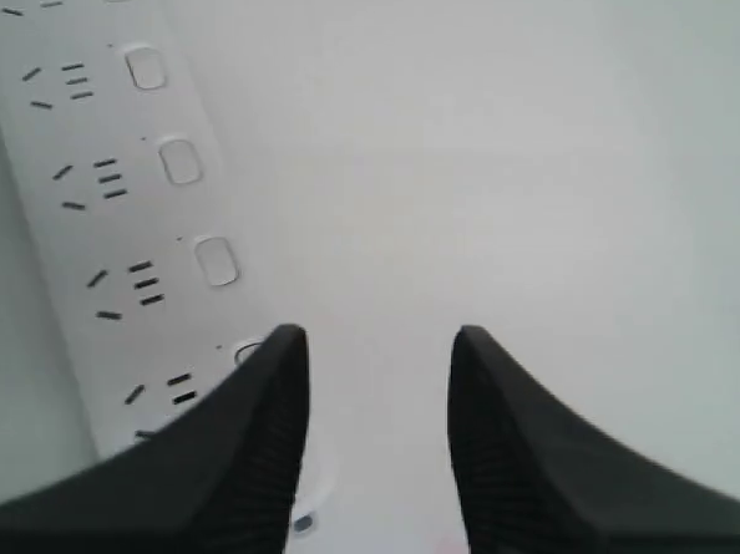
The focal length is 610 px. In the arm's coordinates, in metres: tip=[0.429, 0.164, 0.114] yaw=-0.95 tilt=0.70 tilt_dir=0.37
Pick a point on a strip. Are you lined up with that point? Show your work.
Strip: at (87, 182)
Going straight down, the gripper lands at: (301, 414)
Gap right in the image ~ -0.084 m
Gap up in the image ~ 0.080 m
Image right, in the arm's axes = (cos(yaw), sin(yaw)) = (cos(-0.95), sin(-0.95)) = (0.582, -0.813)
Image up, in the arm's axes = (-sin(yaw), cos(yaw)) = (0.813, 0.582)
Move = gap right * image right + gap up * image up = -0.084 * (0.582, -0.813) + 0.080 * (0.813, 0.582) = (0.016, 0.115) m
Target = tip + move = (0.429, 0.164) + (0.016, 0.115) = (0.445, 0.279) m
Distance to move = sqrt(0.016**2 + 0.115**2) = 0.116 m
Lined up (within 0.02 m)? 0.116 >= 0.02, so no
